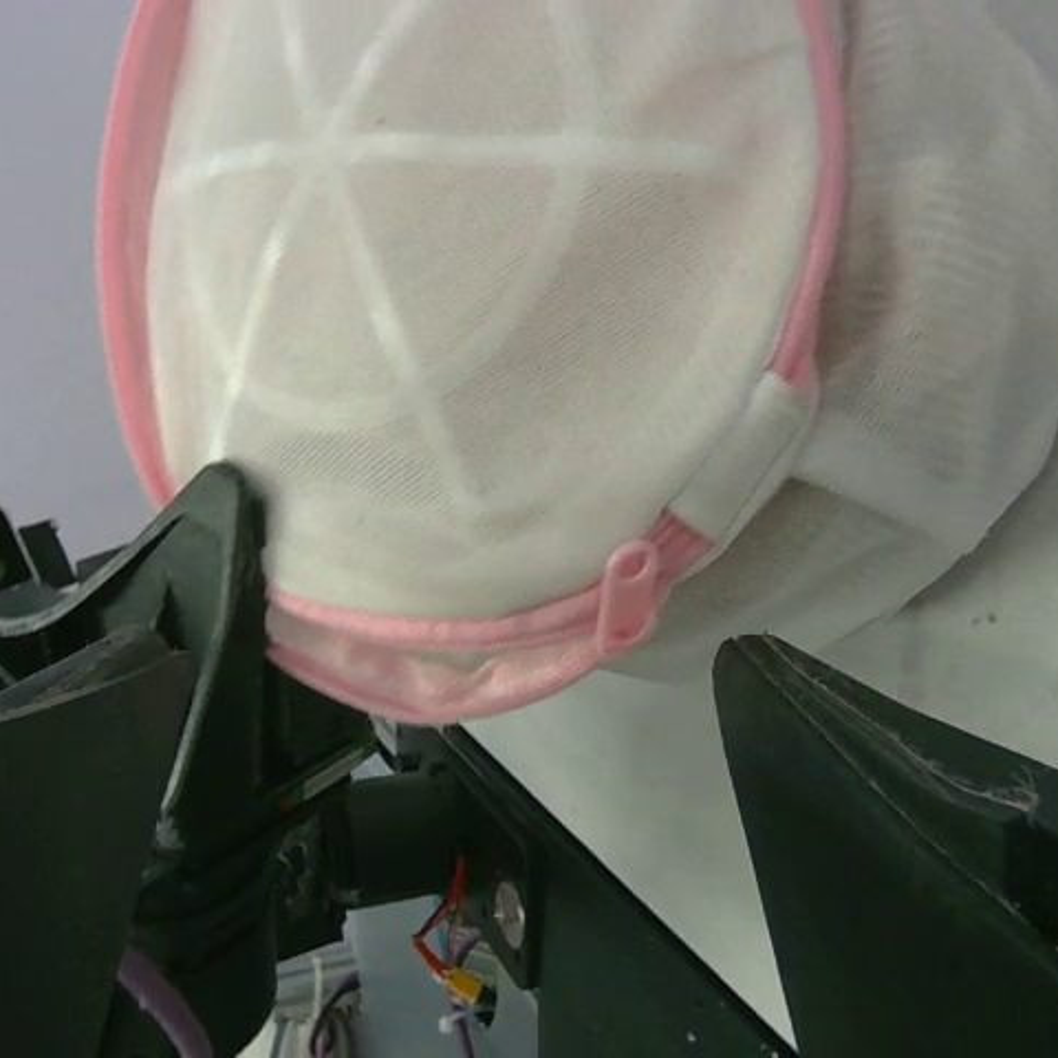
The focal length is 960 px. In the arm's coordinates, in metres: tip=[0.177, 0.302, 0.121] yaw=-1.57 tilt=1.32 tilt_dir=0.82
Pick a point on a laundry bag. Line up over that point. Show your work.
Laundry bag: at (594, 276)
Where the gripper would land: (589, 631)
Offset right in the picture ≈ 0.004 m
Offset up in the picture ≈ 0.056 m
Picture right, in the arm's axes = (cos(yaw), sin(yaw)) = (cos(-1.57), sin(-1.57)) = (0.001, -1.000)
Picture up, in the arm's axes = (-sin(yaw), cos(yaw)) = (1.000, 0.001)
Move = offset right × picture right + offset up × picture up = 0.004 × (0.001, -1.000) + 0.056 × (1.000, 0.001) = (0.056, -0.004) m
Target = tip + move = (0.177, 0.302) + (0.056, -0.004) = (0.233, 0.298) m
Length of the move = √(0.056² + (-0.004)²) = 0.056 m
Lined up to begin with (within 0.02 m)? 0.056 ≥ 0.02, so no
